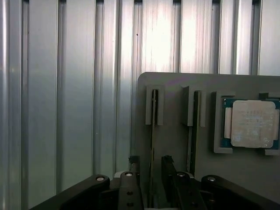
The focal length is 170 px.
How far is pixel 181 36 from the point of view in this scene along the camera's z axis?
174mm

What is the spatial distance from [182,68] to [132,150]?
0.323ft

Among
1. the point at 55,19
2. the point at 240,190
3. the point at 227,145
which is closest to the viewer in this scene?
the point at 240,190

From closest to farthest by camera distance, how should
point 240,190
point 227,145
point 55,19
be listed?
point 240,190 → point 227,145 → point 55,19

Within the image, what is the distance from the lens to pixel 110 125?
0.18 meters

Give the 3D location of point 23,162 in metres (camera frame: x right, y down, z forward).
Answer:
(-0.124, 0.060, 0.182)

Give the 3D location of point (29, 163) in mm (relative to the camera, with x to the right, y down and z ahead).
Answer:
(-118, 60, 182)

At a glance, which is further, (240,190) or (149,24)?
(149,24)

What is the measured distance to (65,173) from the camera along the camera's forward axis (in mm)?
180

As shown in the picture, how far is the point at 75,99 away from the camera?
0.18 m

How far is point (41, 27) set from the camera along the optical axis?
0.18 m

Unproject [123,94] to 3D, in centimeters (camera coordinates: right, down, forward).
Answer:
(-1.6, -1.3, 17.7)

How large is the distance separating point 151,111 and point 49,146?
11.6 centimetres

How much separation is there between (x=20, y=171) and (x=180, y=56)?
20.7 centimetres

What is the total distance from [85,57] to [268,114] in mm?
183

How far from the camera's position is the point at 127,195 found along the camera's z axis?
82mm

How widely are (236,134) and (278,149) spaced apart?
0.04 m

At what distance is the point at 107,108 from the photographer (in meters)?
0.18

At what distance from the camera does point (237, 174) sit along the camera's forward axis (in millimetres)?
168

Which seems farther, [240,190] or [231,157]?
[231,157]

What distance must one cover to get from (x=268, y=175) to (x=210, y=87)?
10.3 centimetres

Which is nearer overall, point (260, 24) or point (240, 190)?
point (240, 190)

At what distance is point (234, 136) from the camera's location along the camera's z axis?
0.15 m
